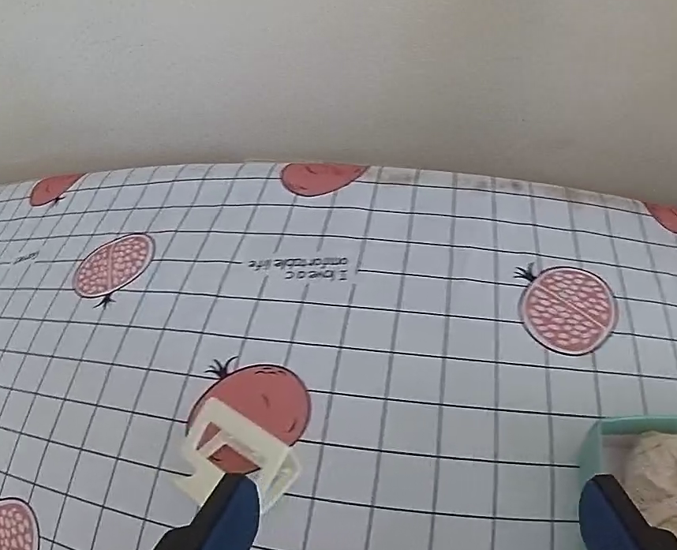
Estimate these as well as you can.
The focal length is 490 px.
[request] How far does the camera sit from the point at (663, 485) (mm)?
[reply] 162 millimeters
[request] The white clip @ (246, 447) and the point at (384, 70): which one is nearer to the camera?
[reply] The white clip @ (246, 447)
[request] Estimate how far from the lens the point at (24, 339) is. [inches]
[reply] 12 inches
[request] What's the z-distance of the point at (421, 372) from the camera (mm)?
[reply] 246 millimeters
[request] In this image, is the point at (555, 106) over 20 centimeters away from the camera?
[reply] Yes
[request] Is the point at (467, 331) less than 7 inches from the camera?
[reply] No
